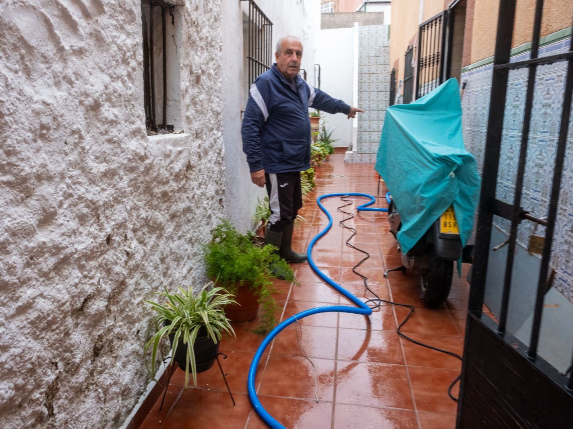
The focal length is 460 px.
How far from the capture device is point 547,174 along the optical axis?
2558mm

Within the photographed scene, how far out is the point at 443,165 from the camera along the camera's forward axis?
2981mm

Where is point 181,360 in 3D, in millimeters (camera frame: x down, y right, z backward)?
(719, -516, -2241)

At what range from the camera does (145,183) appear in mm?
2118

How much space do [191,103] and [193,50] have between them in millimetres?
330

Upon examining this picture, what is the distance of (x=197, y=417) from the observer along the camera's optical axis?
86.7 inches

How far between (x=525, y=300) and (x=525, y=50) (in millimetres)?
1571

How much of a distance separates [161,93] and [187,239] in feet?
2.86

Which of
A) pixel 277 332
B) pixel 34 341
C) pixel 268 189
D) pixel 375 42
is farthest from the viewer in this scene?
pixel 375 42

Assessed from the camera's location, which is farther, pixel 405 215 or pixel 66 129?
pixel 405 215

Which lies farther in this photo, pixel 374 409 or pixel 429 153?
pixel 429 153

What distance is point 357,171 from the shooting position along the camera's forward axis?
10.0 meters

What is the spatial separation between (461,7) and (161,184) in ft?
14.6

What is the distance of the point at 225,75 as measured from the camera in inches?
145

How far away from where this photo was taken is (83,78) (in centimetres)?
159

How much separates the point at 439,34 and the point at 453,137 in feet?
8.47

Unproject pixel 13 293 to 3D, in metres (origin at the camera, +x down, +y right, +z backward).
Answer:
(0.22, -0.76, -1.26)

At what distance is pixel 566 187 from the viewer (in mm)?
2272

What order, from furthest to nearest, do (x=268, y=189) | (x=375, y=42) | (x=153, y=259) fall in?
(x=375, y=42) → (x=268, y=189) → (x=153, y=259)

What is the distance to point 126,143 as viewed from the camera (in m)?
1.92

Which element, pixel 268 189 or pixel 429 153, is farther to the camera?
pixel 268 189

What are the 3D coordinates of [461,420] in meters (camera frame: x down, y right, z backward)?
(0.80, 0.67, -1.79)

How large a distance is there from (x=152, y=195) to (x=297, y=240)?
297 cm
